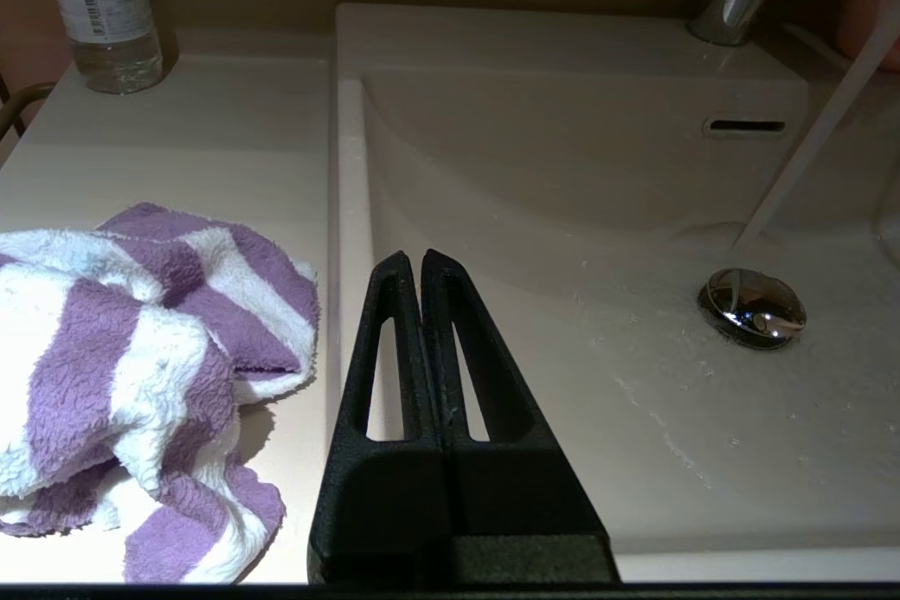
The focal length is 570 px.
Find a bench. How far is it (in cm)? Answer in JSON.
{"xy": [200, 141], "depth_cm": 40.2}
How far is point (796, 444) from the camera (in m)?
0.318
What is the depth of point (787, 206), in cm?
45.2
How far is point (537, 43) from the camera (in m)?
0.424
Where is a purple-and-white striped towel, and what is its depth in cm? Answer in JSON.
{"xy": [44, 383], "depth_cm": 17.6}
